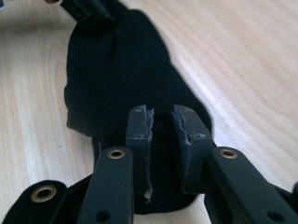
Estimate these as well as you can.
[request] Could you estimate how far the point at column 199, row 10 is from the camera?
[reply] Its depth is about 0.197 m.
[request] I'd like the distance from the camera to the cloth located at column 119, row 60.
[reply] 0.167 m.
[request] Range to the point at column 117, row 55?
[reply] It's about 0.169 m away.
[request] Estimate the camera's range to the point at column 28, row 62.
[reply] Roughly 0.198 m.
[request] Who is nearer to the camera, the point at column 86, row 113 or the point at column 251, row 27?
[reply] Going with the point at column 86, row 113.
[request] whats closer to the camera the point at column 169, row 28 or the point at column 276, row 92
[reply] the point at column 276, row 92
